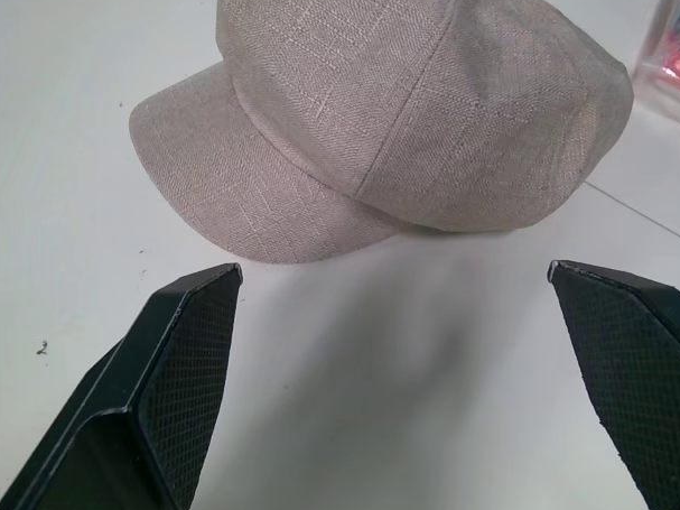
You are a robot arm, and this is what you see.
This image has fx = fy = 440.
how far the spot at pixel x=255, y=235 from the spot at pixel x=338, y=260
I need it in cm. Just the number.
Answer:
4.1
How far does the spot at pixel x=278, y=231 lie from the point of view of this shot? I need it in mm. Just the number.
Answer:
197
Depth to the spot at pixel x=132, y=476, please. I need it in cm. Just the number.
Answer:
6.1
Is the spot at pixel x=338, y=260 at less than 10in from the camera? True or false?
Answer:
True
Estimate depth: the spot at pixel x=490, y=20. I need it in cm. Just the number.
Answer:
14.7
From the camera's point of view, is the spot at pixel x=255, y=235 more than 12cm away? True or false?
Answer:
True
